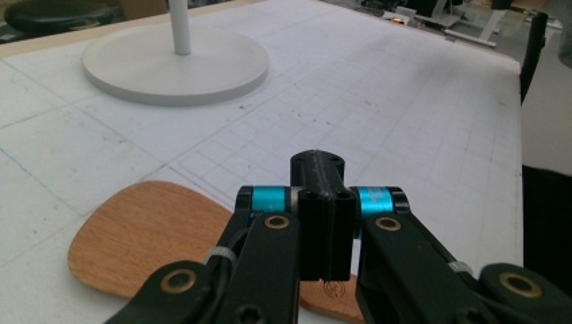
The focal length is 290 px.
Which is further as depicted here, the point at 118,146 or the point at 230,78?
the point at 230,78

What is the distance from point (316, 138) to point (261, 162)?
65 mm

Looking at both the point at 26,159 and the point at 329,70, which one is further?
the point at 329,70

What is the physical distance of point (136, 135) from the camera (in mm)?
245

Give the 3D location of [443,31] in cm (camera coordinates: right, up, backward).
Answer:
(163.6, 135.9, -303.0)

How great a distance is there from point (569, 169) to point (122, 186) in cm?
196.8

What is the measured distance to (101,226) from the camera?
171mm

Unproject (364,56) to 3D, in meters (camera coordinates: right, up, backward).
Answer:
(0.123, 0.165, -0.456)

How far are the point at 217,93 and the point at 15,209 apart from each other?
0.181 meters

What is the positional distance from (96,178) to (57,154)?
1.72 inches

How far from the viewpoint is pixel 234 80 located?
12.50 inches

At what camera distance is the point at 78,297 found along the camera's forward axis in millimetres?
146

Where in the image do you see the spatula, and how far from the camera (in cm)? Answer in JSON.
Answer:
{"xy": [147, 236], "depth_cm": 17.1}

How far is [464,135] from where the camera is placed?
12.37 inches

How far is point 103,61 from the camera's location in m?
0.314

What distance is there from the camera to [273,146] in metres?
0.258

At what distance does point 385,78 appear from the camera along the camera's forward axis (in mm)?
401

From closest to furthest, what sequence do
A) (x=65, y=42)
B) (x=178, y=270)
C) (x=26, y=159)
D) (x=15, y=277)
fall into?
1. (x=178, y=270)
2. (x=15, y=277)
3. (x=26, y=159)
4. (x=65, y=42)
